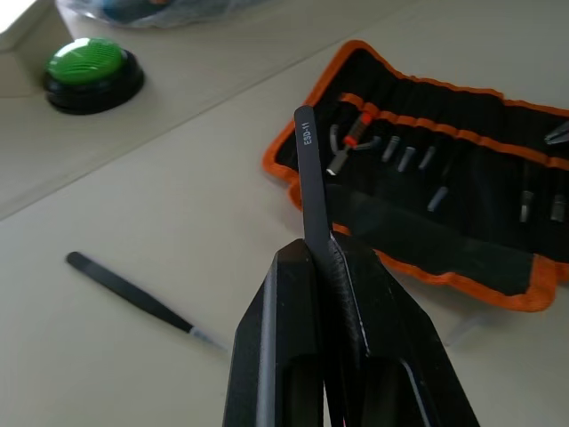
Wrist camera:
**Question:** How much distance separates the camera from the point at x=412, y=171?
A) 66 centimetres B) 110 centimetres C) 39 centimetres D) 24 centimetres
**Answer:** D)

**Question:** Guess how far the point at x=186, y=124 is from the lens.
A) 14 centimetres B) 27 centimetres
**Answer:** B)

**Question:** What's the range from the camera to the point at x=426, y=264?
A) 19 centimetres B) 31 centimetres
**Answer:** A)

